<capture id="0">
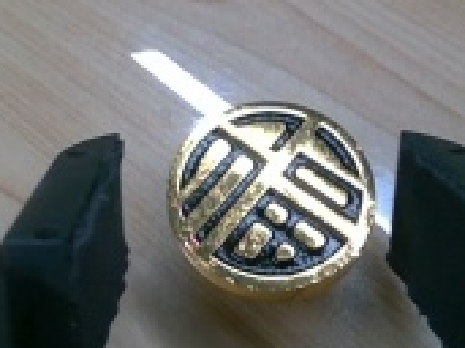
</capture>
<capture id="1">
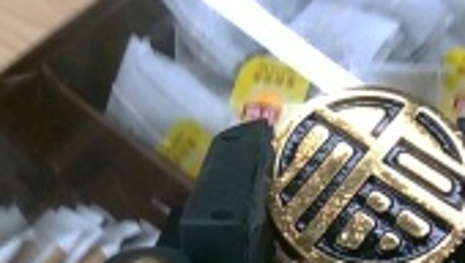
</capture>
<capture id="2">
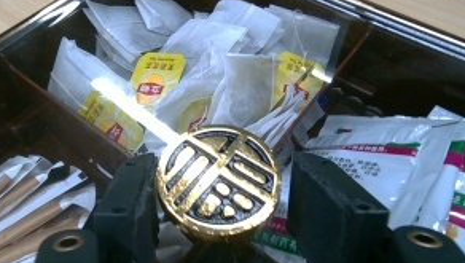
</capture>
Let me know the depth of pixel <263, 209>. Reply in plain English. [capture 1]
Pixel <263, 209> appears at a camera distance of 8.5 centimetres.
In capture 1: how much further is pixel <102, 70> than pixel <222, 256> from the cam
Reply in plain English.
Compared with pixel <222, 256>, pixel <102, 70> is farther from the lens by 13.4 centimetres.
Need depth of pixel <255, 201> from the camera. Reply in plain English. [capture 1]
Seen from the camera, pixel <255, 201> lies at a depth of 8.1 centimetres.
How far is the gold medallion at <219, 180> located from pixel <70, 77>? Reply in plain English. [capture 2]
Straight-line distance, the gold medallion at <219, 180> to pixel <70, 77>: 10.8 centimetres.
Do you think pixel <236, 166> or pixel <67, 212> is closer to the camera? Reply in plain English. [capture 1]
Of pixel <236, 166> and pixel <67, 212>, the shallower in depth is pixel <236, 166>.
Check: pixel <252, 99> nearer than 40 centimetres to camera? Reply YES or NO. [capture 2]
YES
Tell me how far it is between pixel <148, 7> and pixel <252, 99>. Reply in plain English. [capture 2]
The distance from pixel <148, 7> to pixel <252, 99> is 8.2 centimetres.
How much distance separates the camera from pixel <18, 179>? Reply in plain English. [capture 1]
The camera's distance to pixel <18, 179> comes out to 21.0 centimetres.
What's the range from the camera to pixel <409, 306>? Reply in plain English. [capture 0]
From where the picture was taken, pixel <409, 306> is about 11.3 centimetres away.
